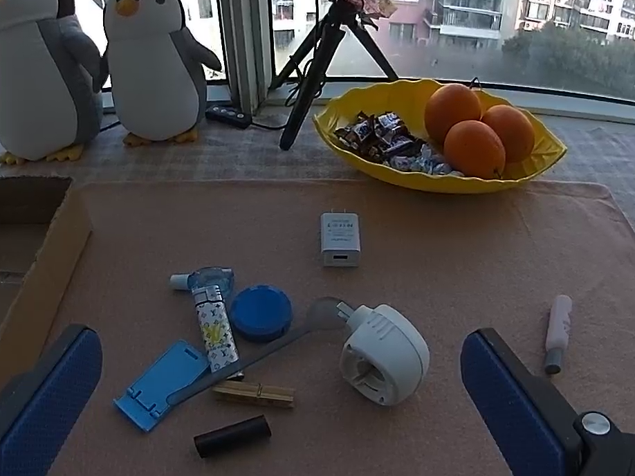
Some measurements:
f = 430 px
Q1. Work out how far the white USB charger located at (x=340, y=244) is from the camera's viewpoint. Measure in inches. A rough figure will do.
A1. Roughly 15 in

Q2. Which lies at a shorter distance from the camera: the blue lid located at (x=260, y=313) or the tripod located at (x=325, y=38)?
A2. The blue lid

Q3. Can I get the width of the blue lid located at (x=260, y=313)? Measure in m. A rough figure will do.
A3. Roughly 0.05 m

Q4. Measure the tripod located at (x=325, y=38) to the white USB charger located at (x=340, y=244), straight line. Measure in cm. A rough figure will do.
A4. Roughly 25 cm

